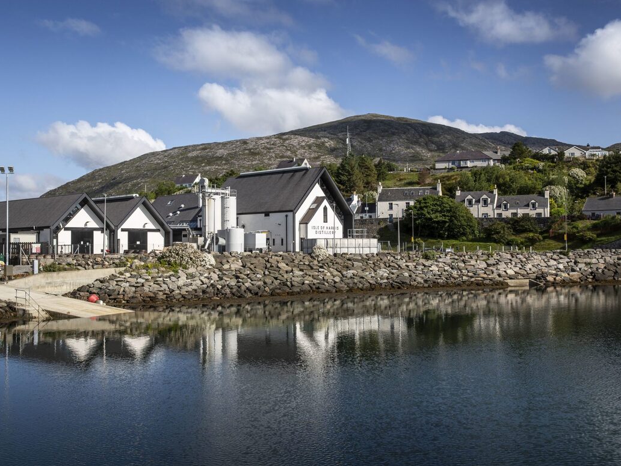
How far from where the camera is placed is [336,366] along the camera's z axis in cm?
2217

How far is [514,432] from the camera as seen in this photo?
1515 cm

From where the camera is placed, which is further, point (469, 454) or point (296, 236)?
point (296, 236)

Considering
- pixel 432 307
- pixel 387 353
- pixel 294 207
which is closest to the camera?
pixel 387 353

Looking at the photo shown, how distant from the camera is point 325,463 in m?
13.1

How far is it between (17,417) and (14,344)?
10121 millimetres

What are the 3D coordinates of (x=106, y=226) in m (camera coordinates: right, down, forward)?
(-17.05, -0.58, 49.68)

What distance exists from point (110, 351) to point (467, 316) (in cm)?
2023

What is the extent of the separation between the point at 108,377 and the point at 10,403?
3.38 meters

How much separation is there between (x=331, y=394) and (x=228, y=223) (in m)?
37.9

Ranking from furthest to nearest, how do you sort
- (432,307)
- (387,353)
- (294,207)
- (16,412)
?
1. (294,207)
2. (432,307)
3. (387,353)
4. (16,412)

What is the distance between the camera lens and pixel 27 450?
1409cm

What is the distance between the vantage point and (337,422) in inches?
626

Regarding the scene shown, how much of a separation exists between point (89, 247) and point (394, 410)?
123 ft

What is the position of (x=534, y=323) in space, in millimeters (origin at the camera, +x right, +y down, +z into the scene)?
(12003, 4849, 31733)

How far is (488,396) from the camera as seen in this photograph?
1822 cm

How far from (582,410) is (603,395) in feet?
6.39

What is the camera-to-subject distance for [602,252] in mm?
58389

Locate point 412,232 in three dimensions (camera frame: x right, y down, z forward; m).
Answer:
(12.58, -0.11, 73.09)

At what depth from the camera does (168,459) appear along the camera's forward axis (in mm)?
13422

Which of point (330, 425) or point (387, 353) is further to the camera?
point (387, 353)

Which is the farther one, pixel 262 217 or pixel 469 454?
pixel 262 217

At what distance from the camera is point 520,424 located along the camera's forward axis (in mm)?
15738
